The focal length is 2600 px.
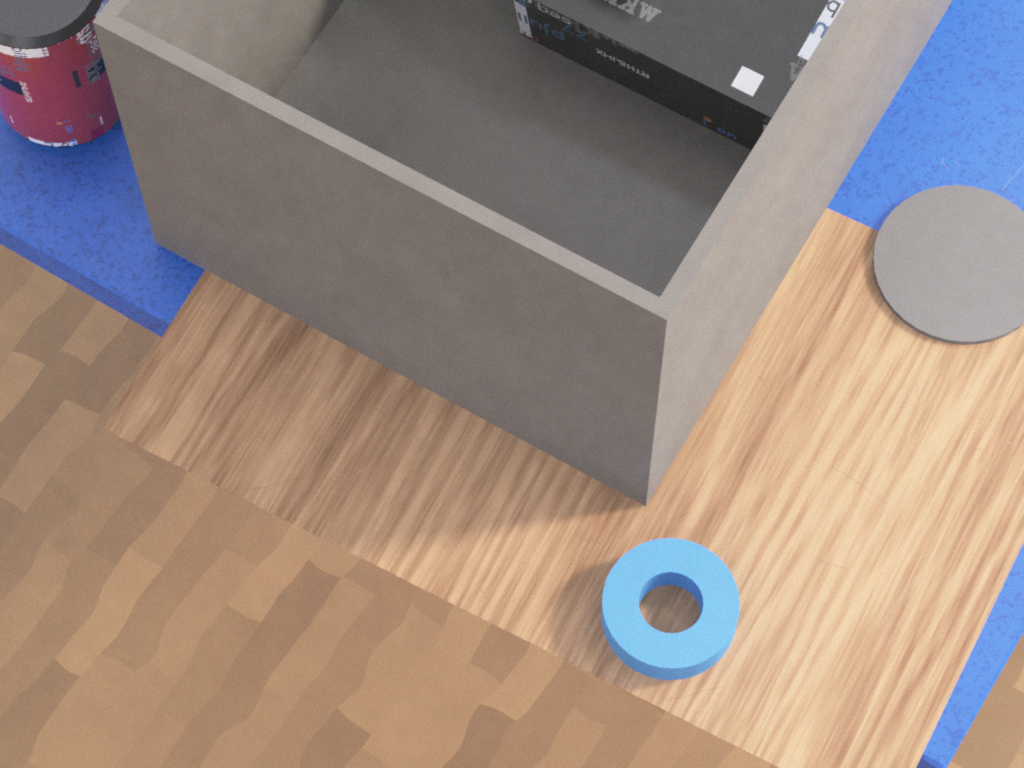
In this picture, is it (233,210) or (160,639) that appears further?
(160,639)

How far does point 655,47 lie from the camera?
1360mm

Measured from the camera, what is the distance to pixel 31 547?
2302mm

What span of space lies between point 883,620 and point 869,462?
85 mm

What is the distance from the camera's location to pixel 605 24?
136.6 cm

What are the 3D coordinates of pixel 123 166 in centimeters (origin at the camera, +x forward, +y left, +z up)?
(140.7, 21.1, 11.8)

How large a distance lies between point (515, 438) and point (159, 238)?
220 millimetres

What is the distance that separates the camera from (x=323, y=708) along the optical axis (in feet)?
7.350

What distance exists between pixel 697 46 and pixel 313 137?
0.278 meters

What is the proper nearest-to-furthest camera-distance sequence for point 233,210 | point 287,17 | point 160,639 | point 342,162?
point 342,162 → point 233,210 → point 287,17 → point 160,639

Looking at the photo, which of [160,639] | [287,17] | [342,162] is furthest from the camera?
[160,639]

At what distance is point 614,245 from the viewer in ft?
4.535

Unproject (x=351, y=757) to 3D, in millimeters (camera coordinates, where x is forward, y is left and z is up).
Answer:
(2222, 137, -320)

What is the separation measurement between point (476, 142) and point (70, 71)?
0.221 m

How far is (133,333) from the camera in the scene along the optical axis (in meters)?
2.388

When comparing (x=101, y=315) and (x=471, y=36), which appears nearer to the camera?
(x=471, y=36)

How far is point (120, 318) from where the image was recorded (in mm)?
2394

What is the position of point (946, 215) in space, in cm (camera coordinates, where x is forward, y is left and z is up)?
(138.7, -23.2, 9.0)

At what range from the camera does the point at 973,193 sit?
4.569 feet

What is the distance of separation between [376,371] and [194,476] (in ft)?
3.282

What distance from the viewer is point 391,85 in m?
1.423

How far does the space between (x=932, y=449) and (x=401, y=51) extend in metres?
0.365
